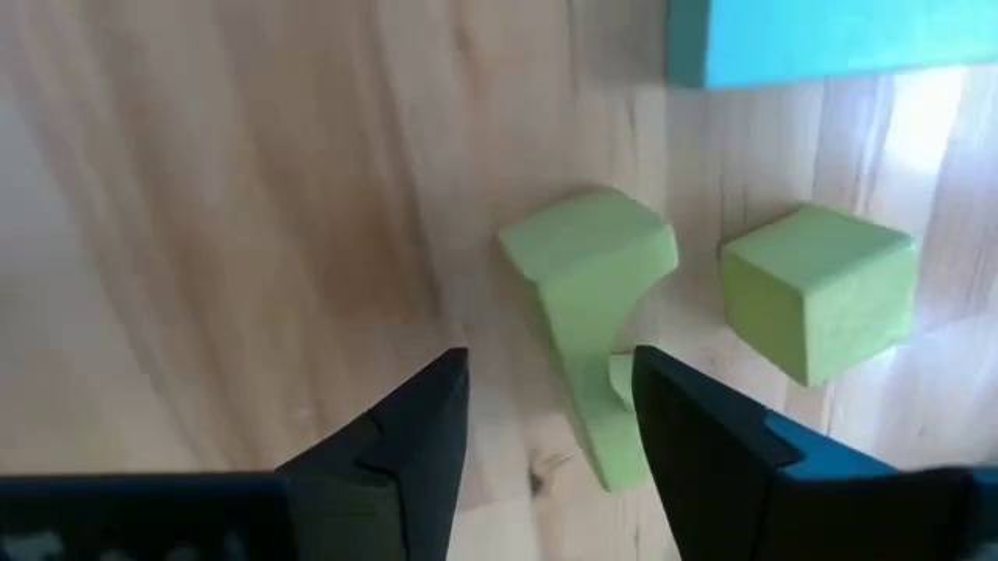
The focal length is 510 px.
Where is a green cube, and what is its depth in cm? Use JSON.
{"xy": [813, 289], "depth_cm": 11.2}
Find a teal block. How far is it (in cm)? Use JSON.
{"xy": [825, 38], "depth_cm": 10.2}
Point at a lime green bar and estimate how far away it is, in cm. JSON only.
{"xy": [585, 296], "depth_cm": 9.4}
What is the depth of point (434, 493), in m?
0.076
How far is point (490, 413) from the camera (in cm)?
14.0
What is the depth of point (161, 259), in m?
0.101
